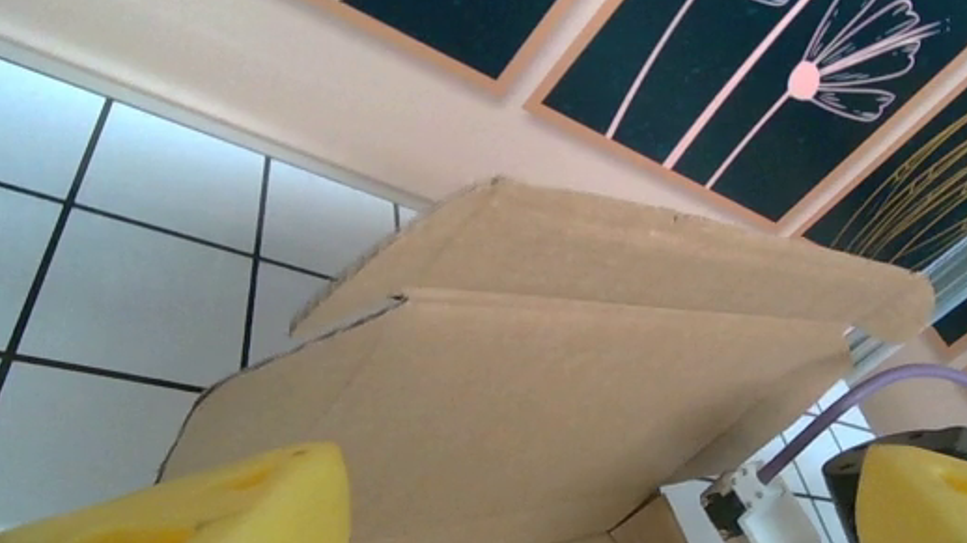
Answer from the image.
how far do the fingers have to go forward to get to the box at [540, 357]
In millimeters, please. Format: JSON
=> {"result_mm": 122}
Give me the side offset to the box, measured from the fingertips. In millimeters, please. Format: JSON Use signs: + is right.
=> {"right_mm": -19}
